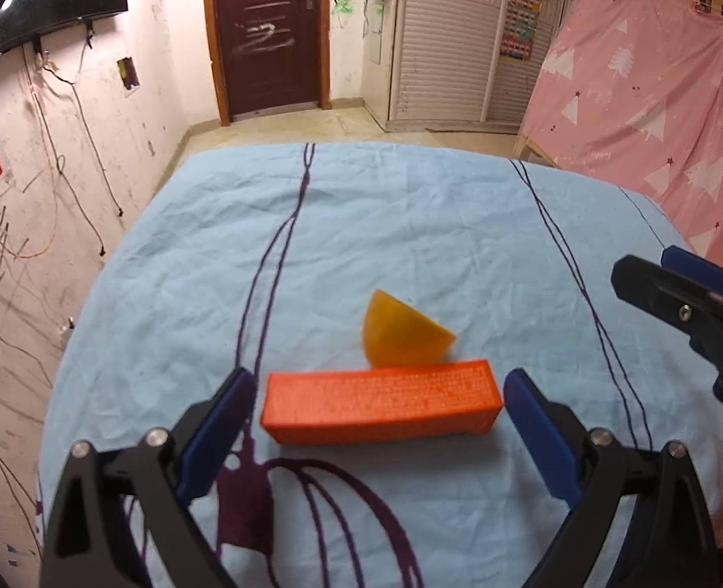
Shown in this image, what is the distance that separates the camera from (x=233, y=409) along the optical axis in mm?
92

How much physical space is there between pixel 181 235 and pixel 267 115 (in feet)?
8.16

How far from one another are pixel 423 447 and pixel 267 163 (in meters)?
0.25

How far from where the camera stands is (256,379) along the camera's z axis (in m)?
0.14

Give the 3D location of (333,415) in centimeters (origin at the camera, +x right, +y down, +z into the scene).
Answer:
(-1.0, 4.3, 10.5)

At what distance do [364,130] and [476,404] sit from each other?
219.6 centimetres

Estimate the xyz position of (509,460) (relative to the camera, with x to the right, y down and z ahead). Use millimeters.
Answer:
(65, 75, 114)

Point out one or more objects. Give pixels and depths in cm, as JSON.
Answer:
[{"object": "small yellow cup", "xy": [400, 337], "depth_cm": 12.1}, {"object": "light blue cloth", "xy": [425, 232], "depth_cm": 20.3}, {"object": "orange box", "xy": [382, 407], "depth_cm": 10.7}]

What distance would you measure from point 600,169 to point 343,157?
58.52 inches

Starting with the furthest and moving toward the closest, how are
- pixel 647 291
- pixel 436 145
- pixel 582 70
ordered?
pixel 436 145 → pixel 582 70 → pixel 647 291

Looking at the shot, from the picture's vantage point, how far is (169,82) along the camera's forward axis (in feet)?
4.98

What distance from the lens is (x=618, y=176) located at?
99.8 centimetres

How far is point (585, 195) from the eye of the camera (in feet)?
0.83

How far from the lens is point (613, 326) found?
15.8cm

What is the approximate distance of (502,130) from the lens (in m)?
2.06

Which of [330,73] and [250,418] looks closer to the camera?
[250,418]

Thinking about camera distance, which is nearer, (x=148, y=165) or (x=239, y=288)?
(x=239, y=288)

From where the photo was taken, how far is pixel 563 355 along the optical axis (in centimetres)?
14.7
